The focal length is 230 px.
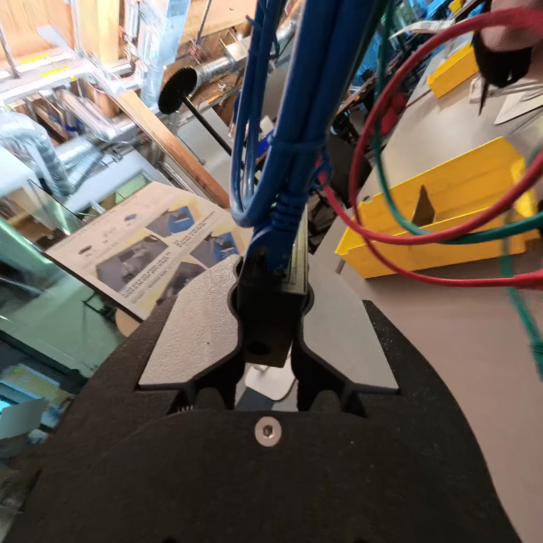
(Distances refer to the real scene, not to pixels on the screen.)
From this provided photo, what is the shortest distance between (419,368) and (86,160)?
4.080m

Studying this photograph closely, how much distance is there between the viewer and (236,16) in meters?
3.858

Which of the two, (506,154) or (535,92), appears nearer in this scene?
(506,154)

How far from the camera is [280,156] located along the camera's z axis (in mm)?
61

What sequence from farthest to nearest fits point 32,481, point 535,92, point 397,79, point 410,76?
point 410,76
point 32,481
point 535,92
point 397,79

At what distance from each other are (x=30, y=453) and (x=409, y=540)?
4819 millimetres

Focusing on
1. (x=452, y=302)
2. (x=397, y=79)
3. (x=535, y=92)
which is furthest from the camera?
(x=535, y=92)

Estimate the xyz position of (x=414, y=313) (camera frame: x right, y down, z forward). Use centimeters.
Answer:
(24.5, 7.2, 39.0)

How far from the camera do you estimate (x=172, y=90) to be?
1709 mm

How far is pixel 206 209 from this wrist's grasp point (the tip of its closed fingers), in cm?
42.2

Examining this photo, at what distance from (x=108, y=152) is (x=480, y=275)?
13.933ft

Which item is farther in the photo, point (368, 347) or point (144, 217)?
point (144, 217)

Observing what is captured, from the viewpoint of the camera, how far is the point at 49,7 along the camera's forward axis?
216.5 cm

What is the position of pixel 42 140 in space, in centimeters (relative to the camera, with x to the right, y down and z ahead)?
(-211.7, -121.1, 210.4)

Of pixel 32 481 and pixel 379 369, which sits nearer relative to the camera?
pixel 379 369

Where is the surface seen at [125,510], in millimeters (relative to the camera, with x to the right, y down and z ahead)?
(-25, 41, 39)

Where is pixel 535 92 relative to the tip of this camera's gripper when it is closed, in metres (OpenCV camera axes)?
(0.764, -0.508, 0.515)

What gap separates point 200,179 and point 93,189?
1768 millimetres

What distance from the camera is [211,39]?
155.84 inches

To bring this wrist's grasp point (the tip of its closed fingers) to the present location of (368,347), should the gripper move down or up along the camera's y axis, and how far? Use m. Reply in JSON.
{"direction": "down", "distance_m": 0.033}

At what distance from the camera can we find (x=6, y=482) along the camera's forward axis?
2.816 m

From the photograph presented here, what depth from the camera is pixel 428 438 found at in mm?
52

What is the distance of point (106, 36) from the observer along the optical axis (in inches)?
85.98

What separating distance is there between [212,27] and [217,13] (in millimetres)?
301

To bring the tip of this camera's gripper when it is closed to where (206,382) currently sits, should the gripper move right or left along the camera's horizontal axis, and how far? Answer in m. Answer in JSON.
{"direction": "left", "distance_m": 0.018}

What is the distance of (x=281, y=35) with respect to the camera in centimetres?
485.7

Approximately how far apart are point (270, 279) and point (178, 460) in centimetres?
5.4
